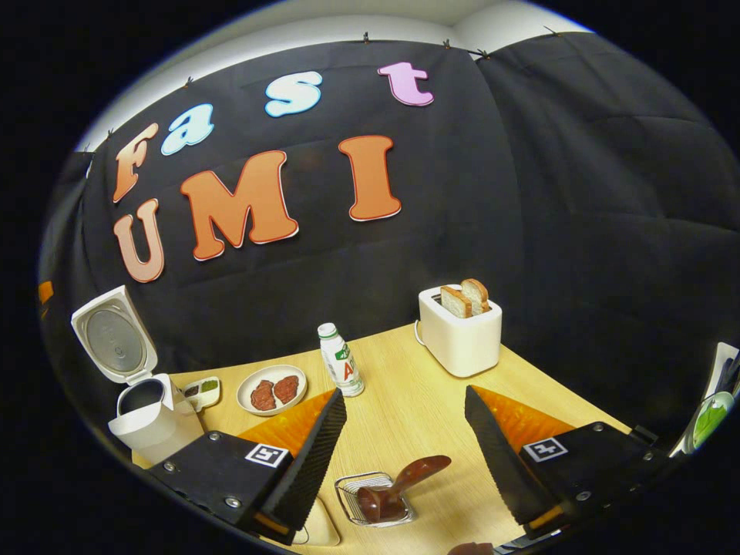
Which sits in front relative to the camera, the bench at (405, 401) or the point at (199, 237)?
the bench at (405, 401)
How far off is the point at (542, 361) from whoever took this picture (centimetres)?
83.1 cm
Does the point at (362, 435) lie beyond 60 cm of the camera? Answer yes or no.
no
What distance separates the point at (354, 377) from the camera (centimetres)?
49.0 cm
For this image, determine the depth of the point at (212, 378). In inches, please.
24.9 in
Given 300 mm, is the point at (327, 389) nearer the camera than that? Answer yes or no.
no
